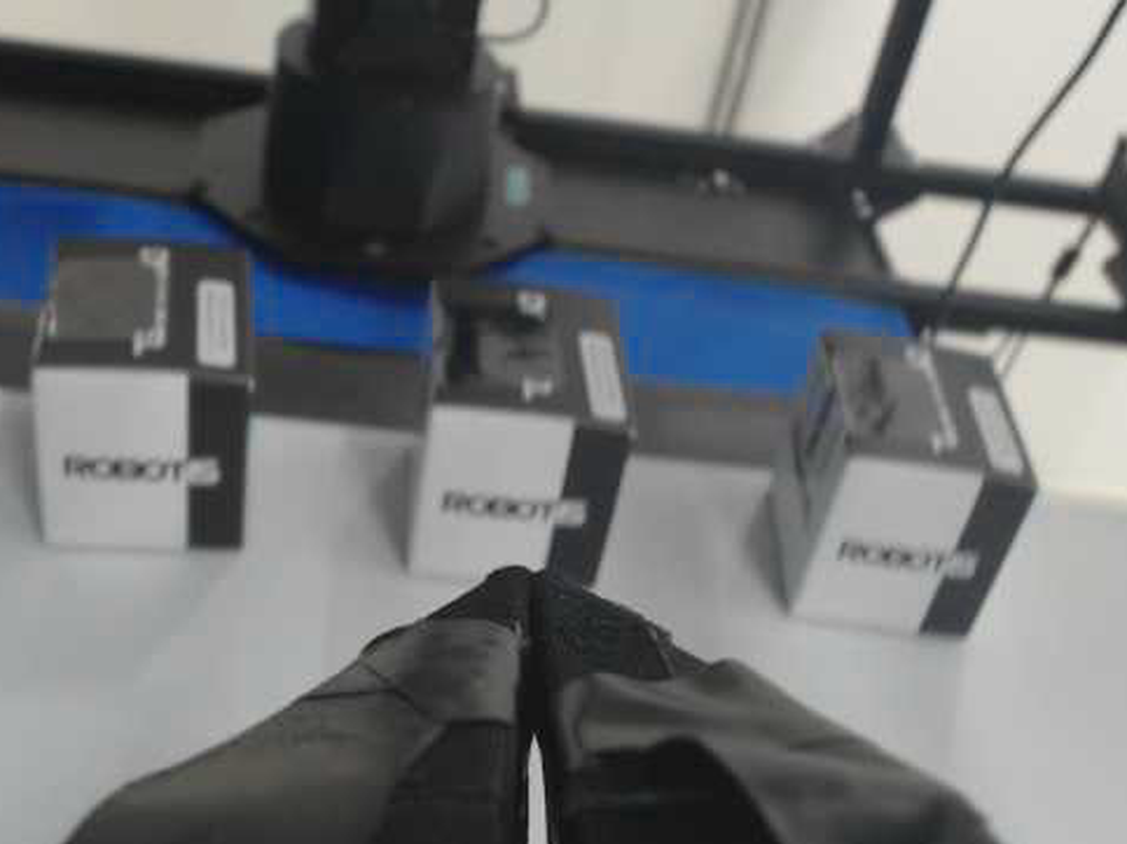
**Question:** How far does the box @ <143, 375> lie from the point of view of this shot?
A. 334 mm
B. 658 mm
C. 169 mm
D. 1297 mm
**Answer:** A

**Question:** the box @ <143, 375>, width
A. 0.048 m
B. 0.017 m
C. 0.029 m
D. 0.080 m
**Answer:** A

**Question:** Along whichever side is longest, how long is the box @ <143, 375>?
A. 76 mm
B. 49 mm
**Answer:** A

